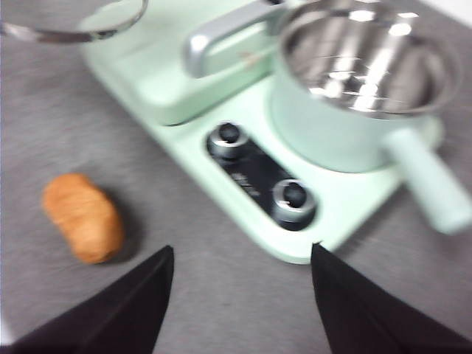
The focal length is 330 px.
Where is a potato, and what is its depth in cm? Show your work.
Position in the image: (87, 219)
Edge pixels: (58, 177), (111, 256)
Span in the image = √((111 - 58)² + (256 - 177)²) = 95 px
Actual span ≈ 9.1 cm
Distance from the camera = focal length × actual span / span in the image = 330 × 9.1 / 95 = 31.6 cm
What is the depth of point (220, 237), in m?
0.34
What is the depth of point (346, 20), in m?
0.34
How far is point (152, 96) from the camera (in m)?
0.32
